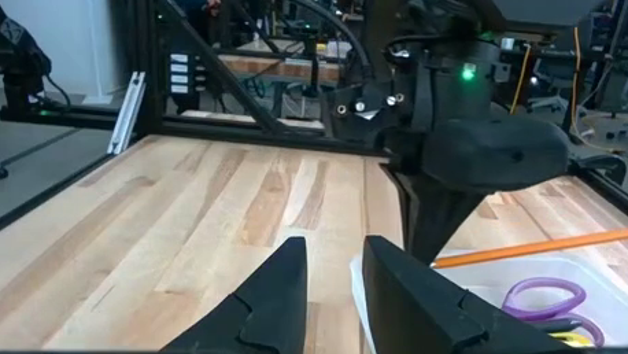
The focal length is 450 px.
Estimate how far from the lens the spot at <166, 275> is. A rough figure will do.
39cm
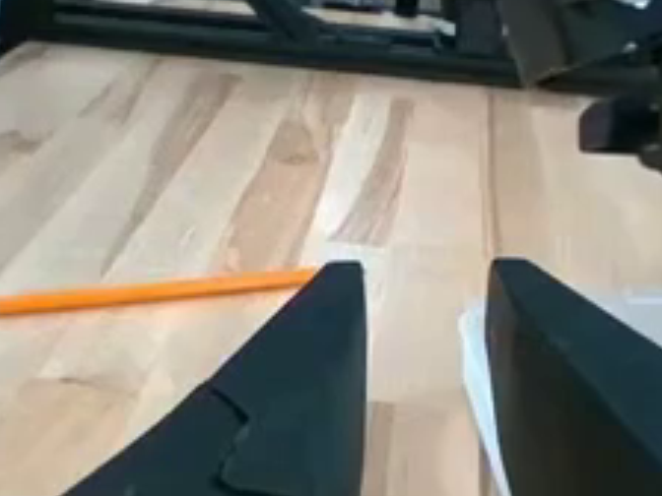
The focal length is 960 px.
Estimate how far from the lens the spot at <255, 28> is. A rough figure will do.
79cm
